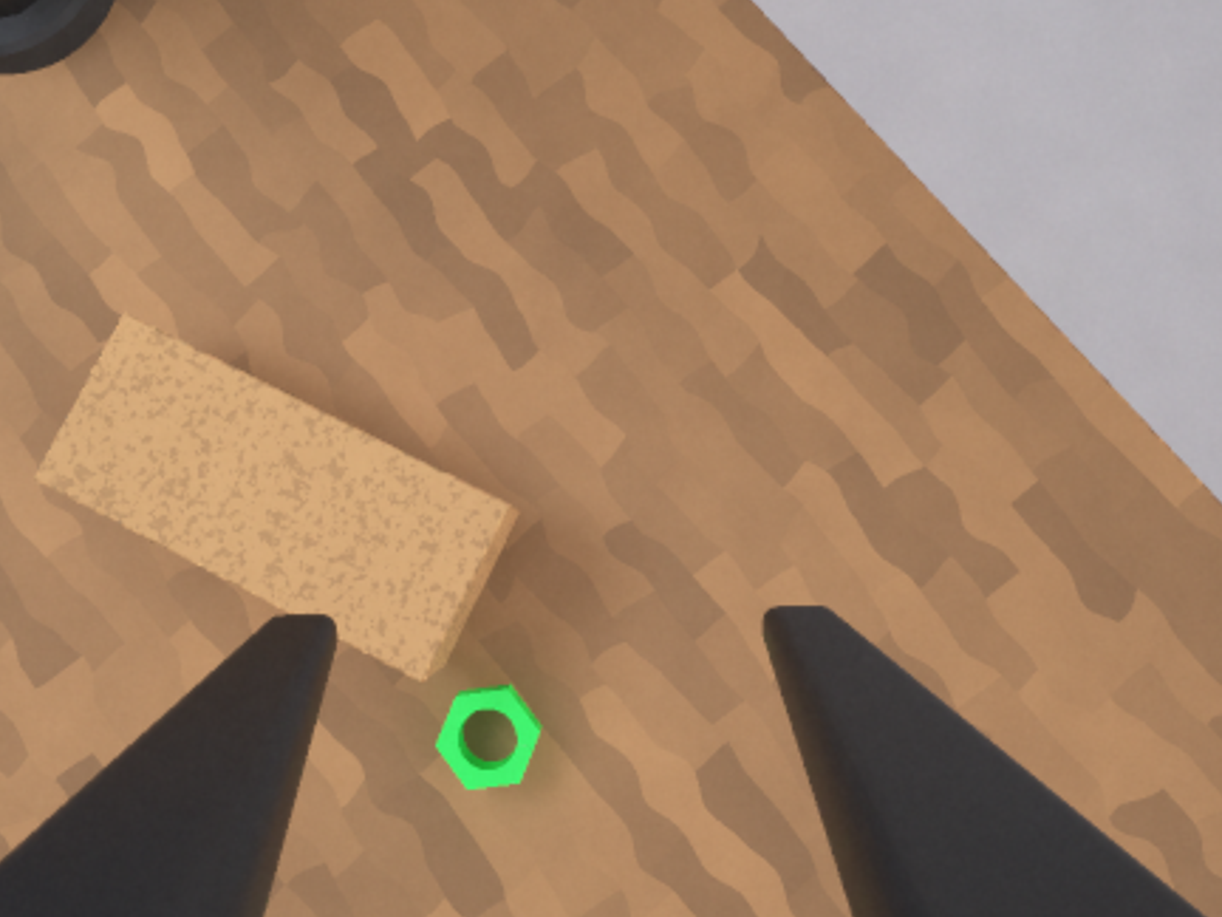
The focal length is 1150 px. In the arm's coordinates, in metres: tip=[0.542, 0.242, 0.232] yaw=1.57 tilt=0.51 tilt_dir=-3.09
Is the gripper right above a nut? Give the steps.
Nut: at (465, 759)
Where the gripper would land: (573, 578)
Error right in the image ≈ -0.040 m
Error up in the image ≈ -0.062 m
Image right, in the arm's axes = (cos(yaw), sin(yaw)) = (cos(1.57), sin(1.57)) = (0.001, 1.000)
Image up, in the arm's axes = (-sin(yaw), cos(yaw)) = (-1.000, 0.001)
Move = error right × image right + error up × image up = -0.040 × (0.001, 1.000) + (-0.062) × (-1.000, 0.001) = (0.062, -0.040) m
Target = tip + move = (0.542, 0.242) + (0.062, -0.040) = (0.604, 0.202) m
Length of the move = √(0.062² + (-0.040)²) = 0.074 m
Lined up (within 0.02 m)? 0.074 ≥ 0.02, so no
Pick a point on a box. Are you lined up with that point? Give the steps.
Box: at (278, 496)
Where the gripper would land: (573, 578)
Error right in the image ≈ -0.095 m
Error up in the image ≈ 0.029 m
Image right, in the arm's axes = (cos(yaw), sin(yaw)) = (cos(1.57), sin(1.57)) = (0.001, 1.000)
Image up, in the arm's axes = (-sin(yaw), cos(yaw)) = (-1.000, 0.001)
Move = error right × image right + error up × image up = -0.095 × (0.001, 1.000) + 0.029 × (-1.000, 0.001) = (-0.029, -0.095) m
Target = tip + move = (0.542, 0.242) + (-0.029, -0.095) = (0.513, 0.147) m
Length of the move = √((-0.029)² + (-0.095)²) = 0.099 m
Lined up (within 0.02 m)? 0.099 ≥ 0.02, so no
